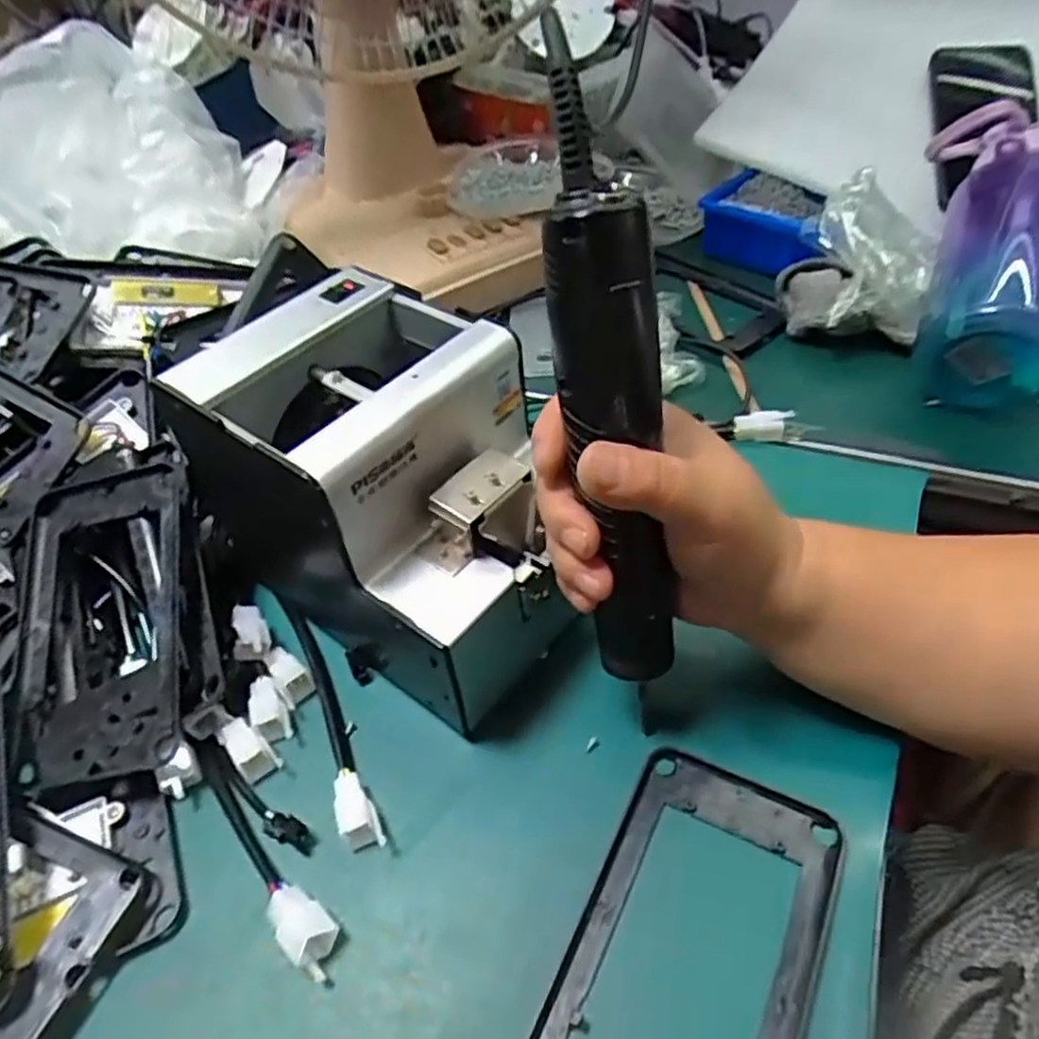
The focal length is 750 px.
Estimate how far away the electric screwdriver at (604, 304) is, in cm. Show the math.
Edges: (557, 12), (608, 672)
Physical size across the line of sight ≈ 23.8 cm
Size in pixels = √((608 − 557)² + (672 − 12)²) = 662 px
Depth = focal length × physical size ÷ size in pixels = 750 × 23.8 ÷ 662 = 27.0 cm
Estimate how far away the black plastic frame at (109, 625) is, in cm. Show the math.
Edges: (101, 479), (93, 781)
Physical size across the line of sight ≈ 15.6 cm
Size in pixels = √((101 − 93)² + (781 − 479)²) = 302 px
Depth = focal length × physical size ÷ size in pixels = 750 × 15.6 ÷ 302 = 38.7 cm
